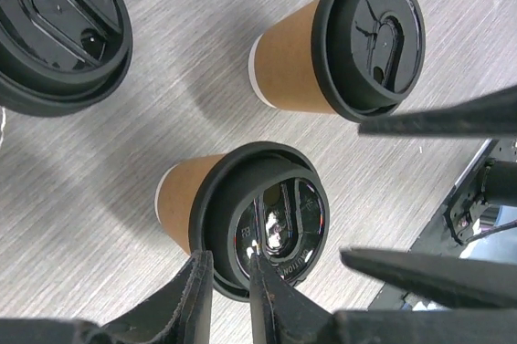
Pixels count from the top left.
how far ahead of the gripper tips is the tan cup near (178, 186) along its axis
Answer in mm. 66mm
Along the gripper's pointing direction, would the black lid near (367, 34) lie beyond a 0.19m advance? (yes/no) no
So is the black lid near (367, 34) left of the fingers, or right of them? right
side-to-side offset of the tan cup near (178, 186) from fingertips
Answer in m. left: 0.031m
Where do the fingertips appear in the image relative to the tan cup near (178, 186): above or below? below
